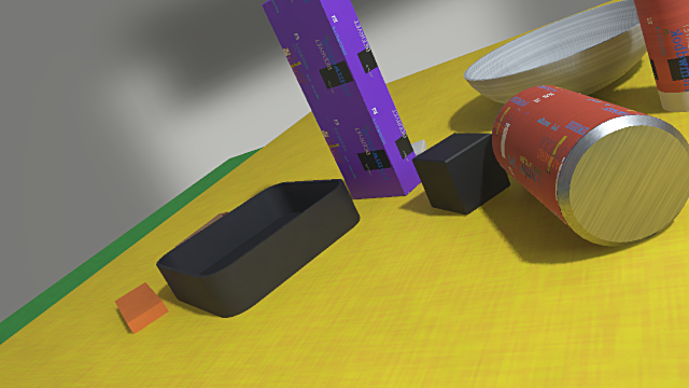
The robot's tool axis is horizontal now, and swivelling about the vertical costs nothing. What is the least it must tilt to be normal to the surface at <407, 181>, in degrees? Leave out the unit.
0
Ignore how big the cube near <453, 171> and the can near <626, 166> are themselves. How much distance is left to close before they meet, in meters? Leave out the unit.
0.01
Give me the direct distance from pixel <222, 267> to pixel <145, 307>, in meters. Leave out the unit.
0.07
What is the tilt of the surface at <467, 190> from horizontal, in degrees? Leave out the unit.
90
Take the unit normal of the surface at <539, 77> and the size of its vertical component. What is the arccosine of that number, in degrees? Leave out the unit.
68
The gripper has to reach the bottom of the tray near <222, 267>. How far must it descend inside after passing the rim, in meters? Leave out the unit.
0.03
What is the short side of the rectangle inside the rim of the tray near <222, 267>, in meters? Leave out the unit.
0.13
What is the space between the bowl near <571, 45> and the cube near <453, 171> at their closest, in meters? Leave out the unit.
0.09
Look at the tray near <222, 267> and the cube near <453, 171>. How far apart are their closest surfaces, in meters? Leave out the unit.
0.07
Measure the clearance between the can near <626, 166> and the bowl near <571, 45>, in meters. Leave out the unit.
0.10
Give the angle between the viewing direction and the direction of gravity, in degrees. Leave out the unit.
73
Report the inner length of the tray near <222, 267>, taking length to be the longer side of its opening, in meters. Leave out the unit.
0.14
